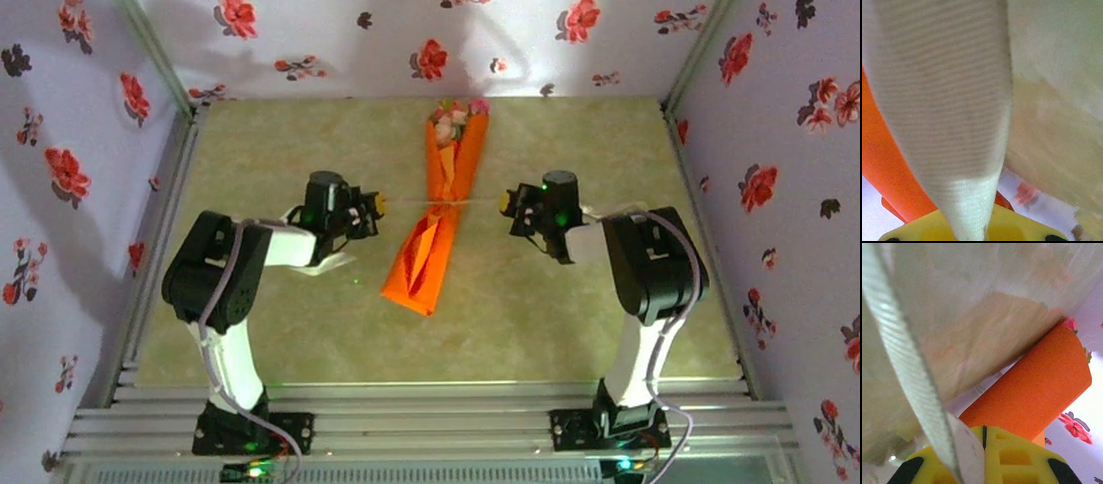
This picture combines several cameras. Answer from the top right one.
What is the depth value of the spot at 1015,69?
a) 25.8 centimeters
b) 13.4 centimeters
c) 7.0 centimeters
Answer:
c)
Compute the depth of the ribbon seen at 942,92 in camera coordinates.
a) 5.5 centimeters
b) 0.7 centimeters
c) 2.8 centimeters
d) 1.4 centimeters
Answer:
a)
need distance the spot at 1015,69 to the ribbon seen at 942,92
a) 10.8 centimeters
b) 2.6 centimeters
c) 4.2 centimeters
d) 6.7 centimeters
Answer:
b)
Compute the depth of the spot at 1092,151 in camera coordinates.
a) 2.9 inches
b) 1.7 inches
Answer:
a)
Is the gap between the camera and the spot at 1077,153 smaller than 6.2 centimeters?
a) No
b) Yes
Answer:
a)
